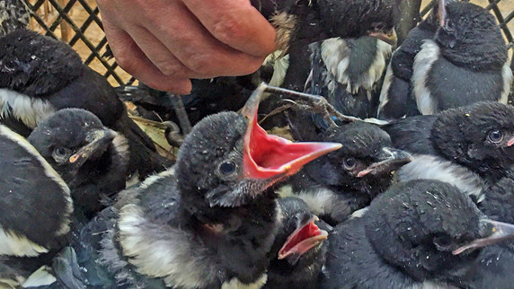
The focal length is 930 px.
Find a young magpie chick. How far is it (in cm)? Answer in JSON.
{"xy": [52, 90], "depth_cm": 56.0}
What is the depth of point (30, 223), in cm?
47.1
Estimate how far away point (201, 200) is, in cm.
44.7
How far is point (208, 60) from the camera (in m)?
0.455
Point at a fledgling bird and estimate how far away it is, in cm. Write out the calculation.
Position in the image: (197, 212)
Endpoints: (84, 284), (340, 144)
Apparent size = √((340 − 84)² + (284 − 144)²) = 292 px
Actual size ≈ 14.2 cm
Depth = focal length × actual size / apparent size = 930 × 14.2 / 292 = 45.2 cm
